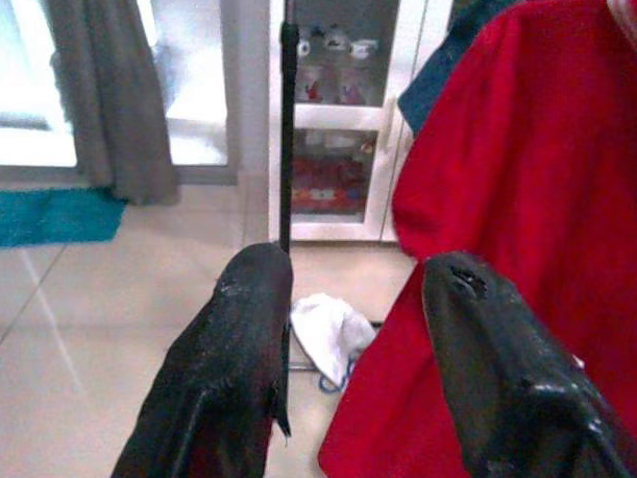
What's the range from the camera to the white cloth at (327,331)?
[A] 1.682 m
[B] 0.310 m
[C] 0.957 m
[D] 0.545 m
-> C
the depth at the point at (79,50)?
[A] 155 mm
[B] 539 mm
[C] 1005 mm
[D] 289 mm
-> C
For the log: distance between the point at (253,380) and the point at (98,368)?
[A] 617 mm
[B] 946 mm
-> B
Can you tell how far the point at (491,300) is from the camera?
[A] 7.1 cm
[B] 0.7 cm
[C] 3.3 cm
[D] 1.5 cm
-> A
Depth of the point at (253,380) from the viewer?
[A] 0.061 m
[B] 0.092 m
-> A
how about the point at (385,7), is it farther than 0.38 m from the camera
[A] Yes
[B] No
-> A
